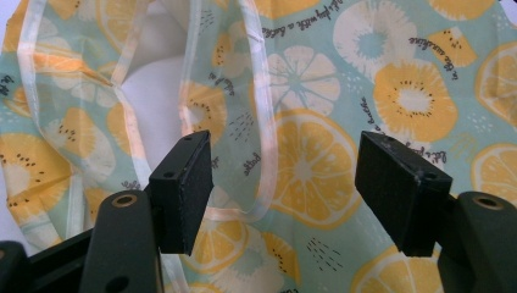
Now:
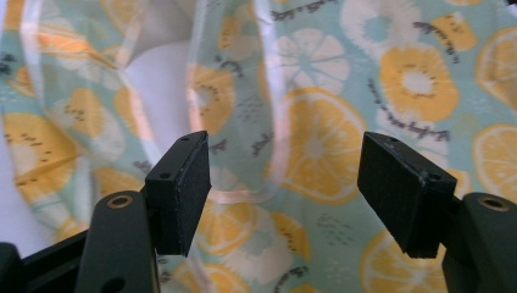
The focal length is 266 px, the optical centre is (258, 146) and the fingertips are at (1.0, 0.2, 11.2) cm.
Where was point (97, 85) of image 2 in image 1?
[90, 103]
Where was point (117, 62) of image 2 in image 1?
[113, 79]
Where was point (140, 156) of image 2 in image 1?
[130, 176]
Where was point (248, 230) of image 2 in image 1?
[239, 248]
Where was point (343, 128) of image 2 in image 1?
[332, 151]
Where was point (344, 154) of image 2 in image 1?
[333, 178]
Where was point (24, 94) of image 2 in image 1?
[21, 114]
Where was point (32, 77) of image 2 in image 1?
[28, 97]
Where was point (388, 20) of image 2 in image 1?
[383, 35]
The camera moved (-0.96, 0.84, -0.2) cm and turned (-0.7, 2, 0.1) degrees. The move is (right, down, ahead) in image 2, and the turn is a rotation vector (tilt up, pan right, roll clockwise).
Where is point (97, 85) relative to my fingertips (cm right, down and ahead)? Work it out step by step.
Same point in image 1: (90, 103)
Lens distortion: small
With the camera's turn undone = (90, 103) rotated by (0.7, -2, -0.1) degrees = (76, 99)
Disparity in x = 76 - 97 = -21 px
Pixels from centre = 76 - 258 = -182 px
Depth = (focal length * move right - pixels from centre * move ahead) / disparity = (266 * (-0.96) - (-182) * (-0.2)) / (-21) = (-255.36 - 36.4) / (-21) = -291.76 / (-21) = 13.9 cm
Right of the camera = (x - centre x) * depth / focal length = (97 - 258) * 13.9 / 266 = -8.4 cm
Down from the camera = (y - centre y) * depth / focal length = (85 - 146) * 13.9 / 266 = -3.2 cm
From the fingertips = (right, down, depth) - fingertips = (-8.4, -3.2, 13.9) - (1.0, 0.2, 11.2) = (-9.4, -3.4, 2.7) cm
Between the fingers? no
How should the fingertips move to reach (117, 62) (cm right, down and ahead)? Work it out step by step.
Same point in image 1: (113, 79)
Lens distortion: small
With the camera's turn undone = (113, 79) rotated by (0.7, -2, -0.1) degrees = (100, 74)
Disparity in x = 100 - 117 = -17 px
Pixels from centre = 100 - 258 = -158 px
Depth = (focal length * move right - pixels from centre * move ahead) / disparity = (266 * (-0.96) - (-158) * (-0.2)) / (-17) = (-255.36 - 31.6) / (-17) = -286.96 / (-17) = 16.9 cm
Right of the camera: about -9.1 cm
Down from the camera: about -5.4 cm
From the fingertips = (right, down, depth) - fingertips = (-9.1, -5.4, 16.9) - (1.0, 0.2, 11.2) = (-10.1, -5.6, 5.7) cm
Between the fingers? no
